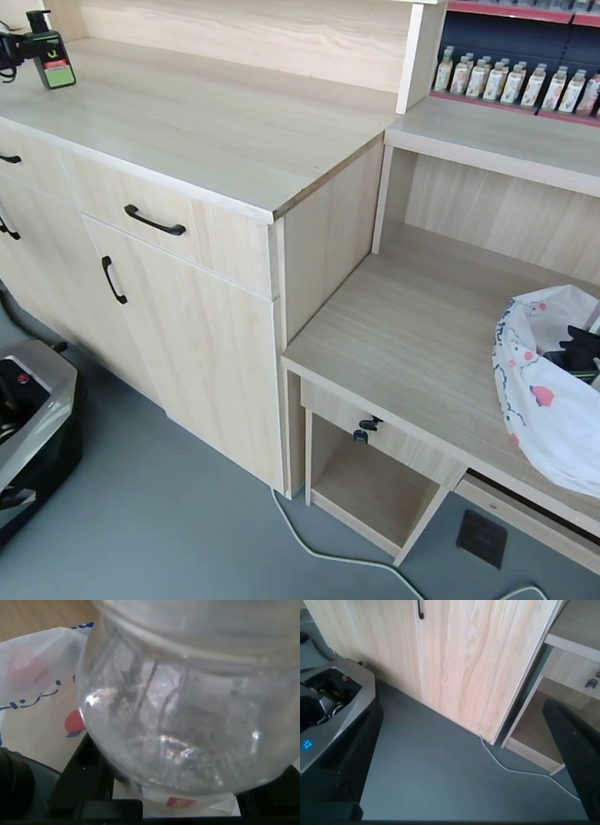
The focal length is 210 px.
Query: Next, the distance between the grey floor at (x=430, y=763) and the spot at (x=493, y=714).
Result: 39.6 cm
Query: Distance of the grey floor at (x=430, y=763) from the lens?
Result: 101.7 cm
Query: Out of the spot at (x=483, y=646) and the spot at (x=335, y=682), which one is the farther away?
Result: the spot at (x=335, y=682)
Query: What's the depth of the spot at (x=590, y=634) in this frame?
Result: 56.1 cm
Query: How much distance separates the camera from the spot at (x=482, y=655)?
Result: 71.4 cm
